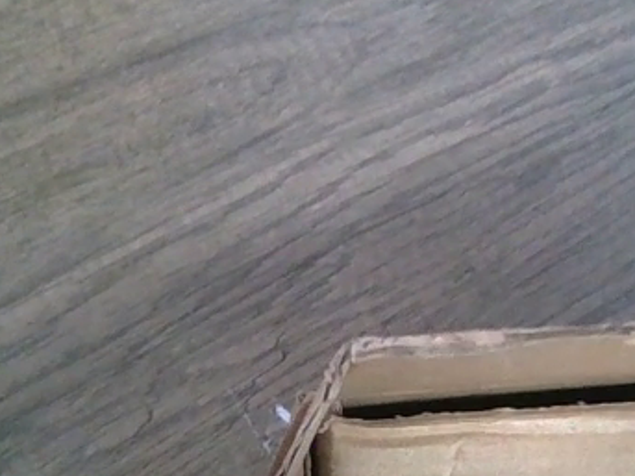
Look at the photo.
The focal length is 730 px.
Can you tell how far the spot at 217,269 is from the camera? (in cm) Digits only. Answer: 24.0
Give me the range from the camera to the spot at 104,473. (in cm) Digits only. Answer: 20.9
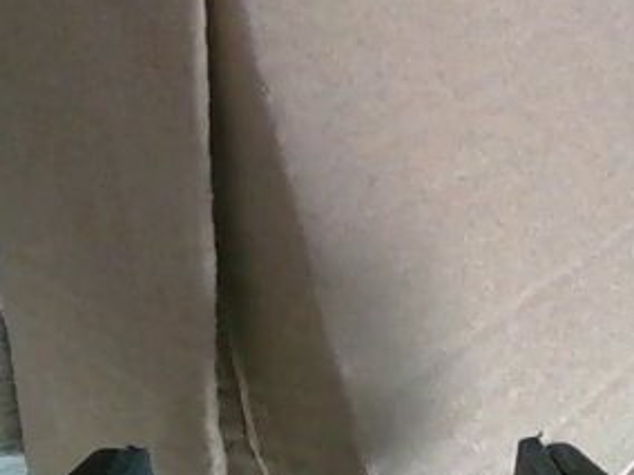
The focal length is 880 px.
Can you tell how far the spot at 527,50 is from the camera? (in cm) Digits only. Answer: 12.0
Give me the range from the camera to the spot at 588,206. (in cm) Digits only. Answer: 13.1
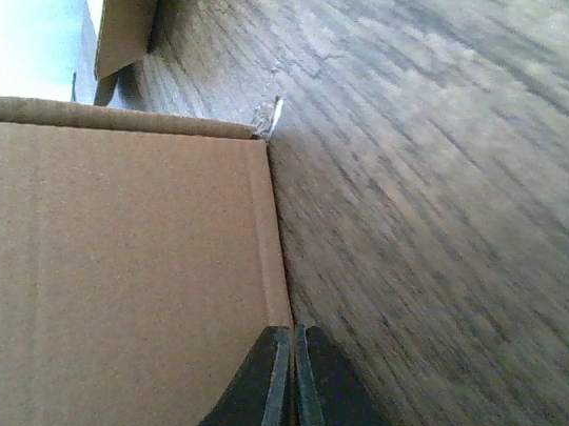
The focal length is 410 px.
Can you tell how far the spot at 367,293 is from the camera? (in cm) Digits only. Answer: 8.6
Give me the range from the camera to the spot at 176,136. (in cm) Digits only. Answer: 10.1
